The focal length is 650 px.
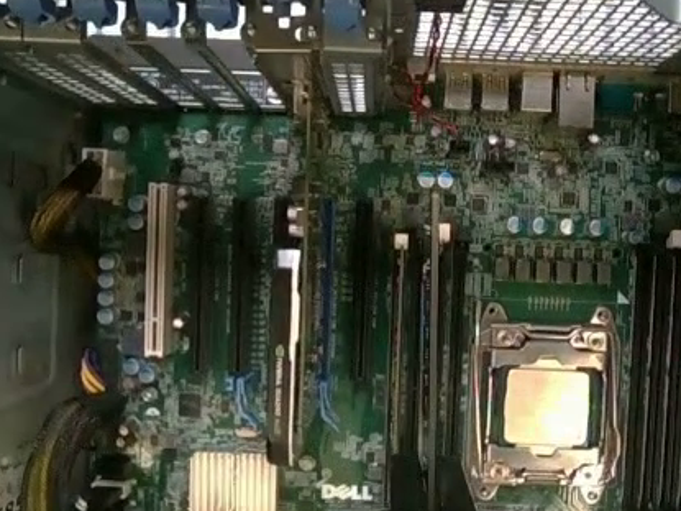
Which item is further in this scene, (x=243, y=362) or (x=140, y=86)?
(x=243, y=362)

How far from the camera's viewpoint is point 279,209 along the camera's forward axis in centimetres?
32.9

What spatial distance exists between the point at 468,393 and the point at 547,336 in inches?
1.95

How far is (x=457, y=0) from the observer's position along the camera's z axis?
0.621 ft

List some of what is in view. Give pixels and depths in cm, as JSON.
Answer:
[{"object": "CPU socket", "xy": [540, 405], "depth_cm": 32.0}]

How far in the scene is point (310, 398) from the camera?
28.0cm

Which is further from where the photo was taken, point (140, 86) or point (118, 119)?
point (118, 119)

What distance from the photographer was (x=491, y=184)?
327 mm

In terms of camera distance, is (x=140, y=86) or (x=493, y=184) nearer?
(x=140, y=86)

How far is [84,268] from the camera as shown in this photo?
13.04 inches

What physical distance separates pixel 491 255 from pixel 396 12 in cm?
14.1

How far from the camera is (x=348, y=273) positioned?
0.331 m

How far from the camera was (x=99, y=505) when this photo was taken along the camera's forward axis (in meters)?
0.317

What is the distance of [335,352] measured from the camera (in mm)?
332

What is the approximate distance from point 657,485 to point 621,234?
0.431 ft

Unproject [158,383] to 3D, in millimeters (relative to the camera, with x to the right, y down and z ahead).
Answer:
(-94, 66, 337)

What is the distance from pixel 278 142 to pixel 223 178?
33 mm

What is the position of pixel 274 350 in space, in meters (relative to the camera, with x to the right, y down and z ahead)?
(-0.026, 0.039, 0.264)
